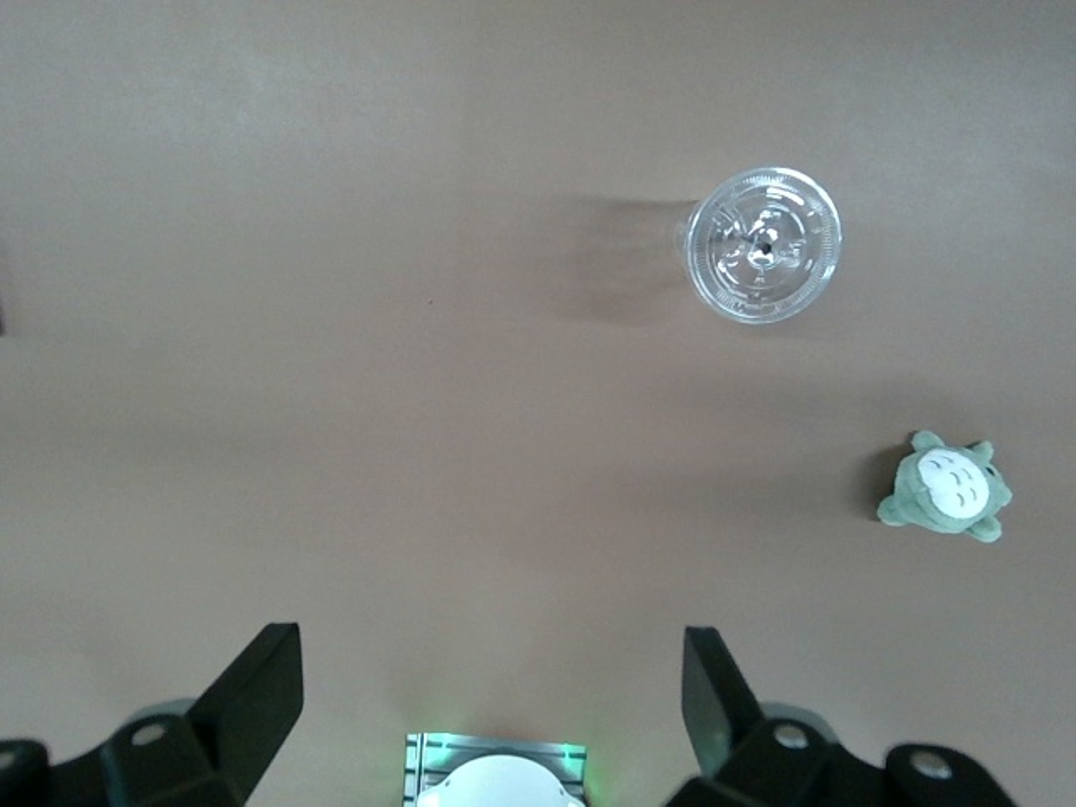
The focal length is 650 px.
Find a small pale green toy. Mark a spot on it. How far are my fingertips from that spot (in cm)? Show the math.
Where the fingertips would meet: pixel (499, 643), depth ≈ 16.4 cm
Small pale green toy: pixel (947, 491), depth ≈ 55.5 cm
Ahead = object depth − fingertip depth = 55.5 − 16.4 = 39.1 cm
Right of the fingertips ≈ 35.9 cm
Down from the fingertips ≈ 1.4 cm
Straight-line distance = √(ahead² + right² + down²) = √(39.1² + 35.9² + 1.4²) = 53.1 cm
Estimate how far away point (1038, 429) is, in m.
0.608
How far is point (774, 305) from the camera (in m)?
0.432
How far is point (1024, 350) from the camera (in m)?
0.586
